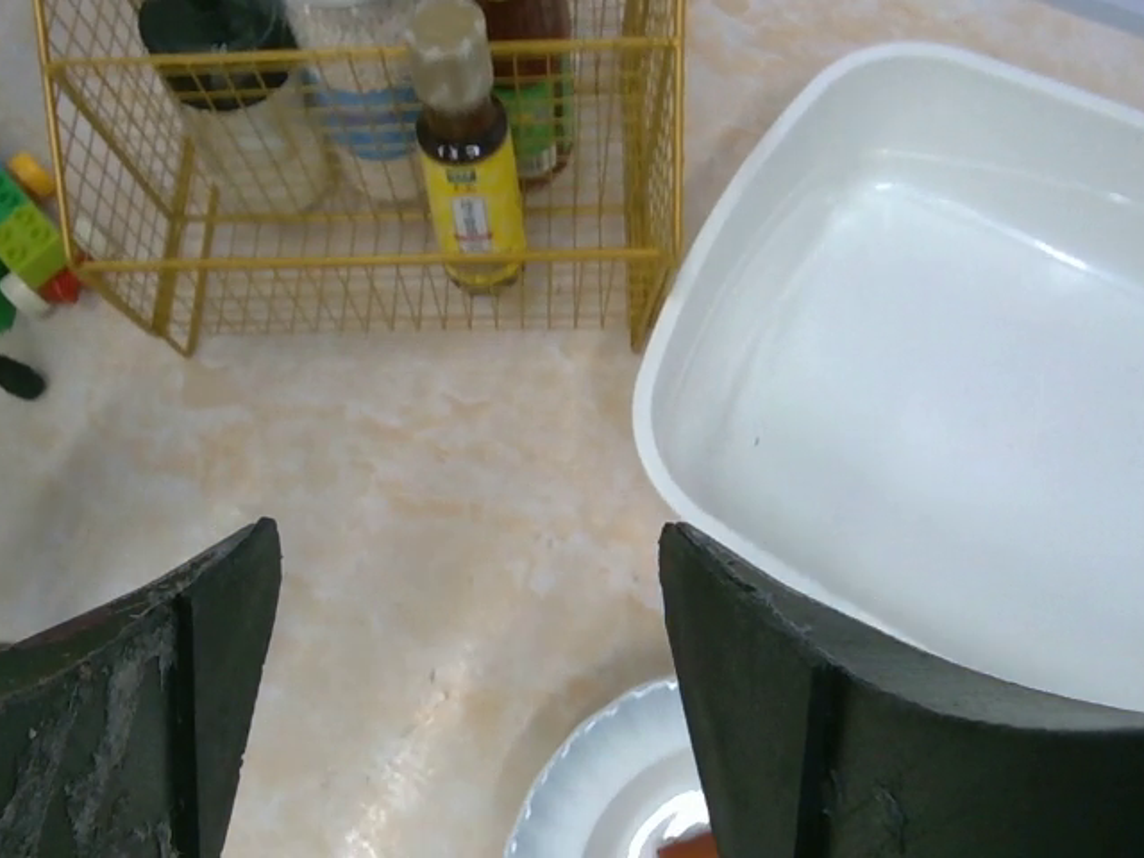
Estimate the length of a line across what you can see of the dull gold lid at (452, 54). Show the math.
Actual size ≈ 2.7 cm
Endpoints: (410, 61), (487, 50)
Size in the image = sqrt((487 - 410)^2 + (61 - 50)^2) = 78 px
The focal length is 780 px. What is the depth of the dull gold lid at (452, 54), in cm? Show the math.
Depth = focal length * actual size / size in the image = 780 * 2.7 / 78 = 27.0 cm
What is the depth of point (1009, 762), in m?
0.052
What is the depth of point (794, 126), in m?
0.367
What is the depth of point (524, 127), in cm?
38.7
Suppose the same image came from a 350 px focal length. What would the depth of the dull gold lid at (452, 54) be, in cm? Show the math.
Depth = focal length * actual size / size in the image = 350 * 2.7 / 78 = 12.1 cm
